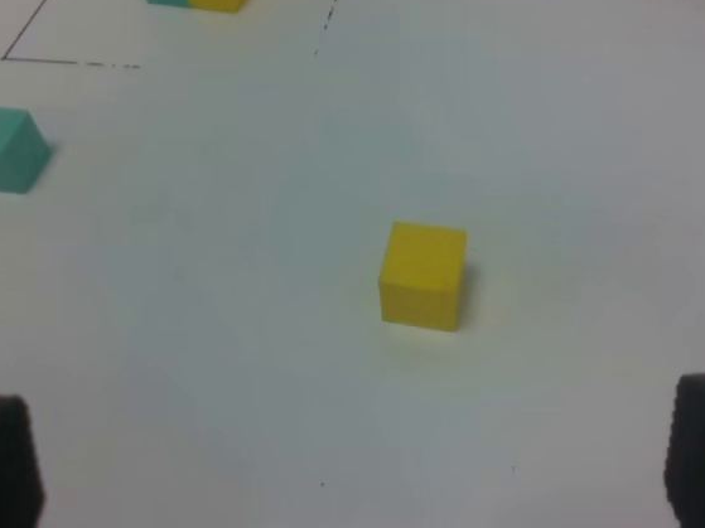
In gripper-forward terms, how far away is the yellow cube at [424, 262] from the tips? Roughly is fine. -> Roughly 0.25 metres ahead of the tips.
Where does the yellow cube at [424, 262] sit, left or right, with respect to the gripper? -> My answer: right.
